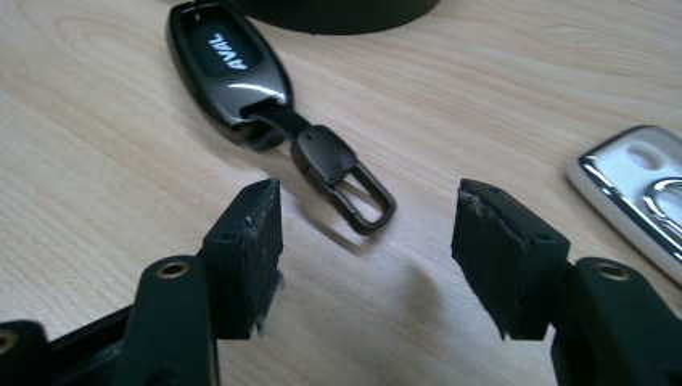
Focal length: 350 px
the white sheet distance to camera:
not in frame
the silver key fob depth (from camera):
123 millimetres
nearer of the surface at x=57, y=68 and the surface at x=328, y=172:
the surface at x=328, y=172
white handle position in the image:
white handle not found
